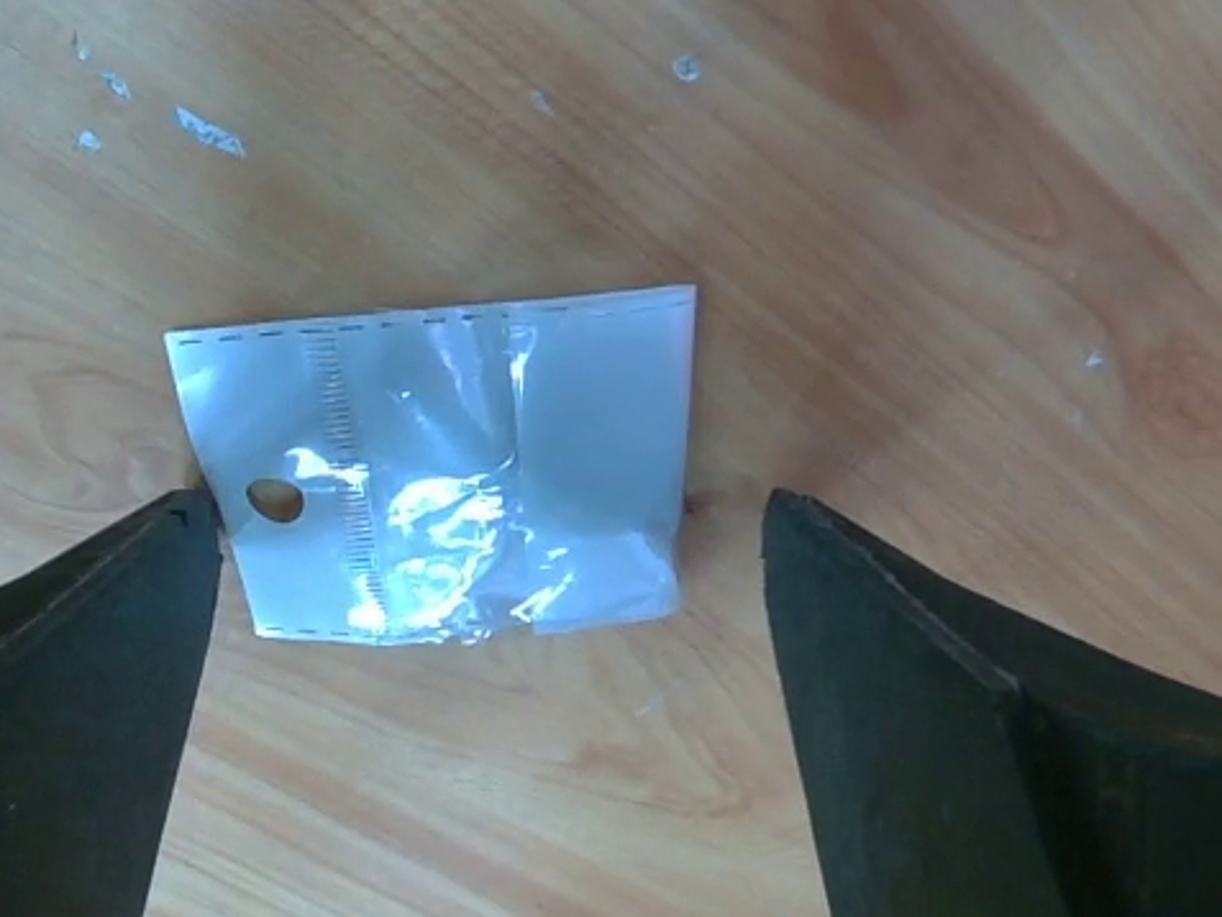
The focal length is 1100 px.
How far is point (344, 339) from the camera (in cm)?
13.6
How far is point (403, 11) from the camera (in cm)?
11.7
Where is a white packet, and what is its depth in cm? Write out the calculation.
Position in the image: (467, 429)
Opposite edges: (219, 494), (683, 453)
Size in pixels = sqrt((683 - 219)^2 + (494 - 453)^2) = 466 px
Real size ≈ 6.2 cm
Distance from the camera = focal length * real size / size in pixels = 1100 * 6.2 / 466 = 14.6 cm
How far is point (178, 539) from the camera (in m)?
0.13
